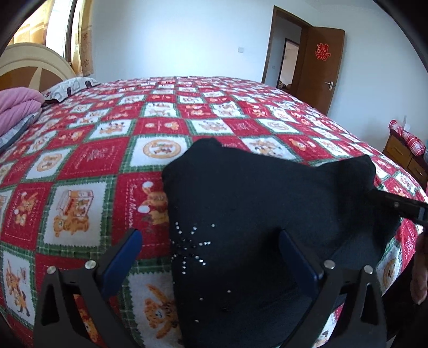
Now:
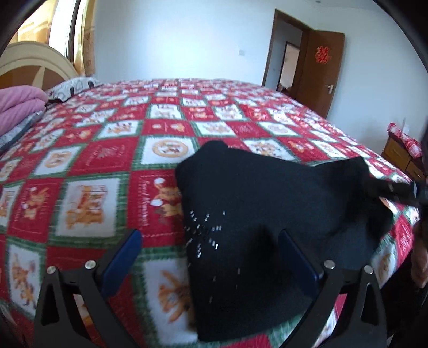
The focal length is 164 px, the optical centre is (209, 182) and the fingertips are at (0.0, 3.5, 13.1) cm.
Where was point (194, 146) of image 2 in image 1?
[187, 146]
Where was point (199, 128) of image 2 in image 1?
[195, 126]
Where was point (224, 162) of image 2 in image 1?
[216, 162]
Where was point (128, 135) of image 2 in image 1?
[119, 135]
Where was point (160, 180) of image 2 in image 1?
[148, 184]
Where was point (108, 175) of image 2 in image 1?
[95, 178]
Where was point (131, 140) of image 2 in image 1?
[122, 141]
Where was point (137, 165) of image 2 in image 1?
[125, 167]
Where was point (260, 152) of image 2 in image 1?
[259, 150]
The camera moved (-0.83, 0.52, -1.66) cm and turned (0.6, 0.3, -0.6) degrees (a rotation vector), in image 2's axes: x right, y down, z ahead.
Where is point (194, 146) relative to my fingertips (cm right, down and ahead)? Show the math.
Match in image 1: (187, 146)
Lens distortion: small
Corrected for the turn = (187, 146) rotated by (-0.6, -0.3, 0.6) degrees = (187, 148)
Parallax in x = 187 − 194 = -7 px, too small to triangulate
Estimated depth ≈ 24.8 cm
Right of the camera = (x − centre x) × depth / focal length = (194 − 209) × 24.8 / 164 = -2.3 cm
Down from the camera = (y − centre y) × depth / focal length = (146 − 182) × 24.8 / 164 = -5.4 cm
From the fingertips = (right, down, depth) − fingertips = (-2.3, -5.4, 24.8) − (0.0, 3.5, 13.1) = (-2.3, -8.9, 11.7) cm
Would the fingertips close on that exact spot? no
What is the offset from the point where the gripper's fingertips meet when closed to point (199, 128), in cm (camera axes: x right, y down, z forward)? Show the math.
Match in image 1: (195, 126)
Lens distortion: small
Corrected for the turn = (195, 126) rotated by (-0.6, -0.3, 0.6) degrees = (195, 128)
Parallax in x = 195 − 199 = -4 px, too small to triangulate
Estimated depth ≈ 31.8 cm
Right of the camera ≈ -1.9 cm
Down from the camera ≈ -11.0 cm
From the fingertips = (right, down, depth) − fingertips = (-1.9, -11.0, 31.8) − (0.0, 3.5, 13.1) = (-1.9, -14.5, 18.7) cm
Would the fingertips close on that exact spot? no
